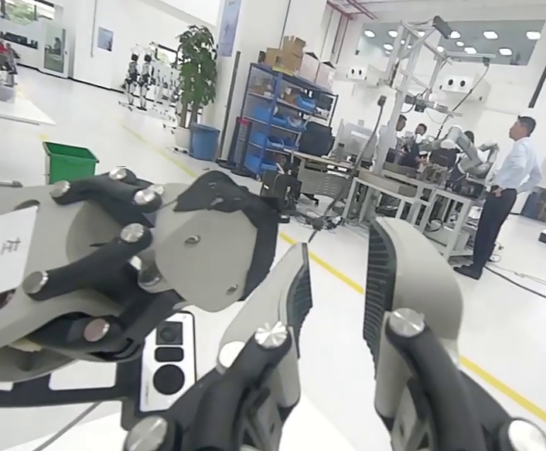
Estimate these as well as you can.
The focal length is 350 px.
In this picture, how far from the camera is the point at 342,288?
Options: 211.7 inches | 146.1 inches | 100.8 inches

100.8 inches

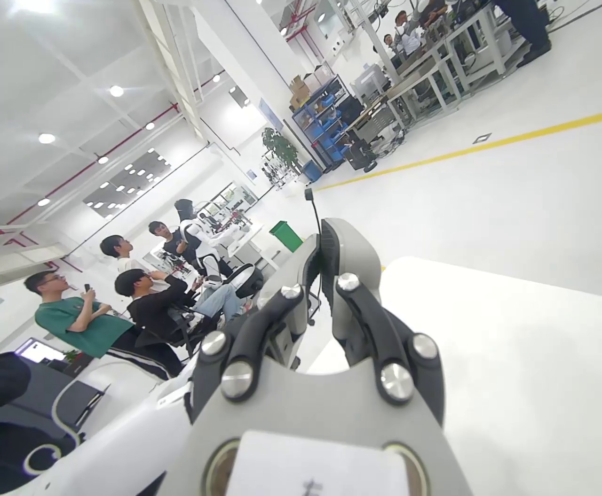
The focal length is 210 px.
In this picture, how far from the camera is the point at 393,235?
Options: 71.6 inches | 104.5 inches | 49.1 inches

71.6 inches

